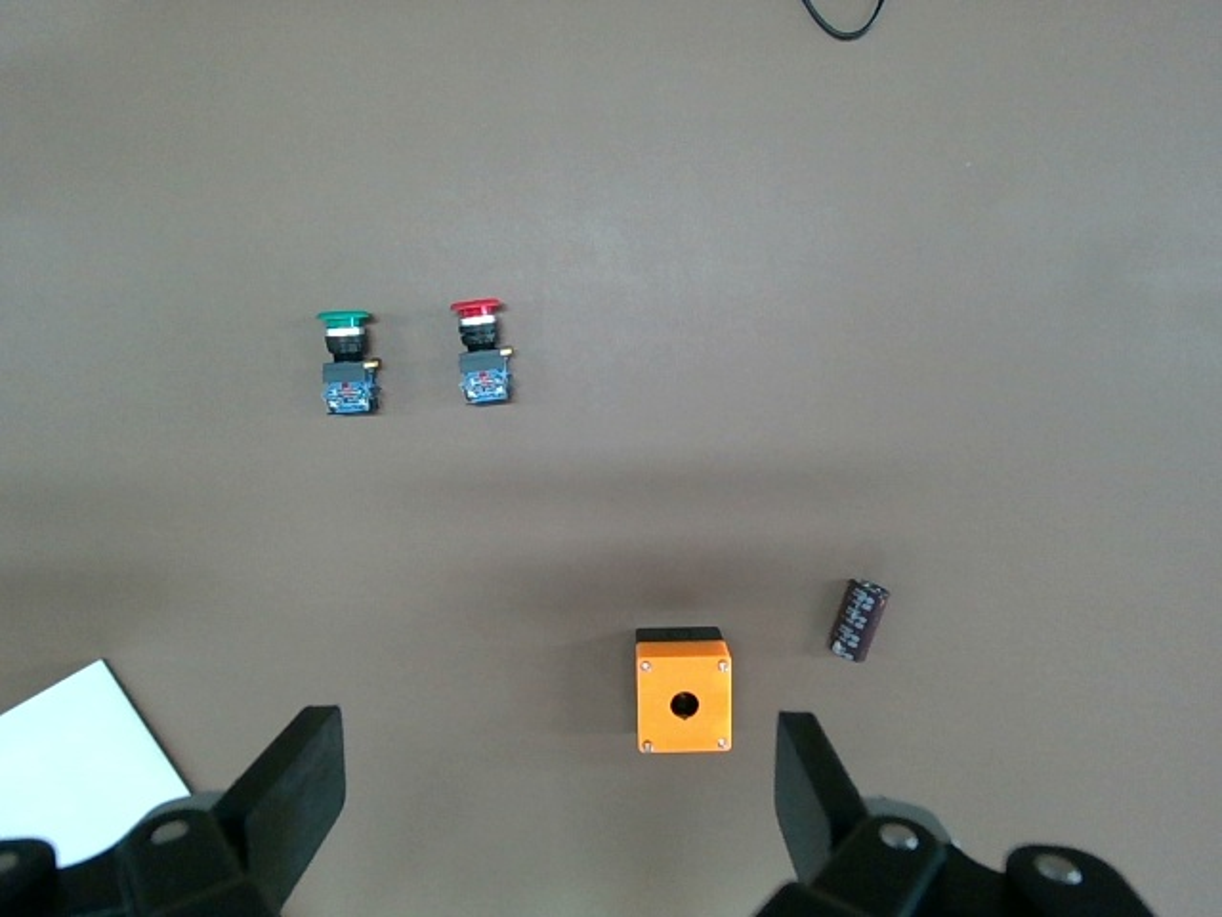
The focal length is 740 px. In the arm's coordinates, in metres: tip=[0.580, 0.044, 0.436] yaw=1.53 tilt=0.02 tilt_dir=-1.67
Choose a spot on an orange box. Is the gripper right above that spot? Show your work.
Orange box: pixel (684, 673)
Spot straight below the gripper: (605, 472)
Gap right in the picture ≈ 0.058 m
Gap up in the picture ≈ -0.147 m
Picture right, in the arm's axes = (cos(yaw), sin(yaw)) = (cos(1.53), sin(1.53)) = (0.041, 0.999)
Picture up, in the arm's axes = (-sin(yaw), cos(yaw)) = (-0.999, 0.041)
Move = gap right × picture right + gap up × picture up = 0.058 × (0.041, 0.999) + (-0.147) × (-0.999, 0.041) = (0.149, 0.052) m
Goal = tip + move = (0.580, 0.044) + (0.149, 0.052) = (0.729, 0.096) m
Length of the move = √(0.149² + 0.052²) = 0.158 m
Lined up (within 0.02 m)? 0.158 ≥ 0.02, so no
